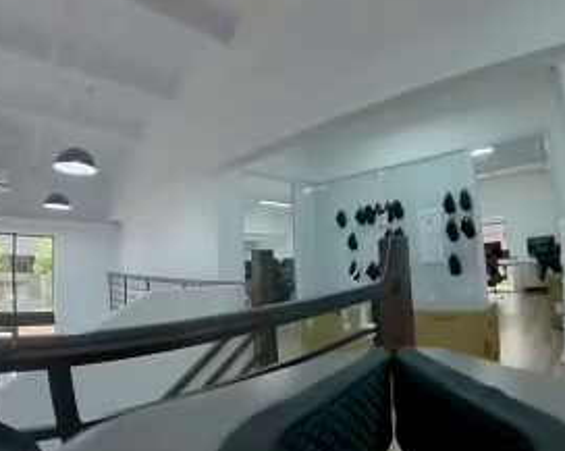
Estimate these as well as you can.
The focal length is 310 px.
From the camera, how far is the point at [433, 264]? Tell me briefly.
Along the camera's viewing axis, the point at [433, 264] is 339cm out.
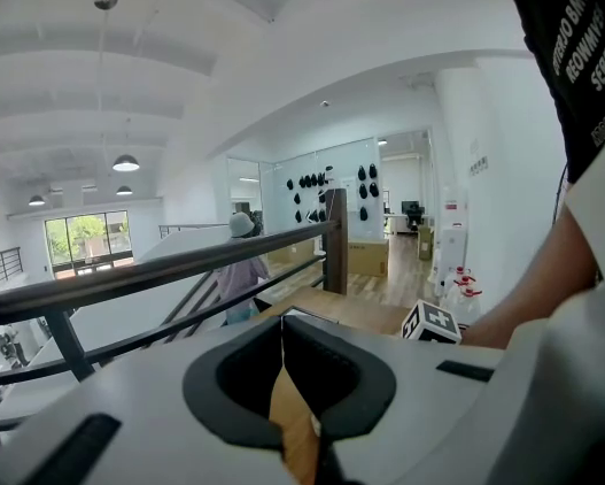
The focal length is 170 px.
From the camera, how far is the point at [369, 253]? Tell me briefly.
Along the camera's viewing axis, the point at [369, 253] is 275cm out.
